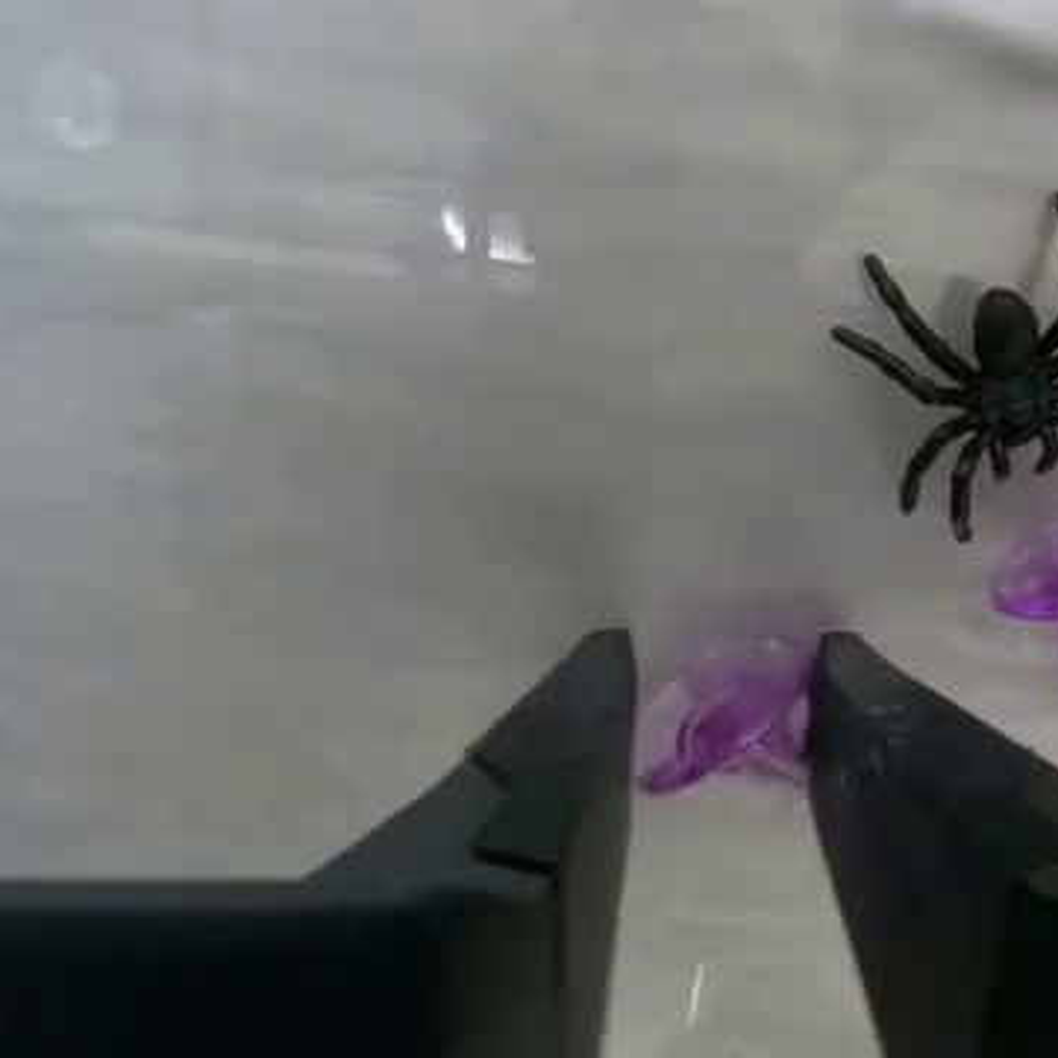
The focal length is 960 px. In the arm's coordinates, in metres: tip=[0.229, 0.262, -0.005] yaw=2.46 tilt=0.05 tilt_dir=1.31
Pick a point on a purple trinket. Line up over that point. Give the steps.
Purple trinket: pixel (736, 715)
Going straight down, the gripper lands at: (738, 685)
Error right in the picture ≈ 0.000 m
Error up in the picture ≈ -0.001 m
Picture right, in the arm's axes = (cos(yaw), sin(yaw)) = (cos(2.46), sin(2.46)) = (-0.777, 0.630)
Picture up, in the arm's axes = (-sin(yaw), cos(yaw)) = (-0.630, -0.777)
Move = error right · picture right + error up · picture up = 0.000 · (-0.777, 0.630) + (-0.001) · (-0.630, -0.777) = (0.001, 0.001) m
Target = tip + move = (0.229, 0.262) + (0.001, 0.001) = (0.230, 0.263) m
Distance to move = √(0.001² + 0.001²) = 0.001 m
Lined up already (within 0.02 m)? 0.001 < 0.02, so yes
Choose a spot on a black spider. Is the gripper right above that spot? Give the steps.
Black spider: pixel (1000, 371)
Going straight down, the gripper lands at: (738, 685)
Error right in the picture ≈ 0.024 m
Error up in the picture ≈ 0.037 m
Picture right, in the arm's axes = (cos(yaw), sin(yaw)) = (cos(2.46), sin(2.46)) = (-0.777, 0.630)
Picture up, in the arm's axes = (-sin(yaw), cos(yaw)) = (-0.630, -0.777)
Move = error right · picture right + error up · picture up = 0.024 · (-0.777, 0.630) + 0.037 · (-0.630, -0.777) = (-0.042, -0.014) m
Target = tip + move = (0.229, 0.262) + (-0.042, -0.014) = (0.187, 0.248) m
Distance to move = √((-0.042)² + (-0.014)²) = 0.044 m
Lined up (within 0.02 m)? 0.044 ≥ 0.02, so no
